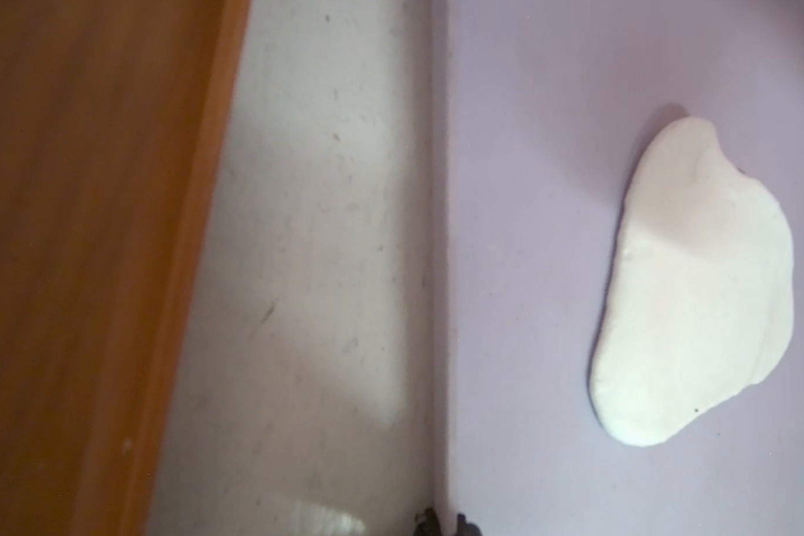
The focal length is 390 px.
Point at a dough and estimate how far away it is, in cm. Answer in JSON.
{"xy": [691, 283], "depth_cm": 12.7}
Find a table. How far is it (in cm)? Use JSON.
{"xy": [305, 283], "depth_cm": 7.7}
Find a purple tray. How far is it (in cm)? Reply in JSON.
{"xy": [518, 344], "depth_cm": 10.1}
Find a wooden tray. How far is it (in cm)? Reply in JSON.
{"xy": [31, 283], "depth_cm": 5.6}
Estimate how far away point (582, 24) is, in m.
0.10
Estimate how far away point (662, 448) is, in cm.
13.5
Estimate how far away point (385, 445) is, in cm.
9.0
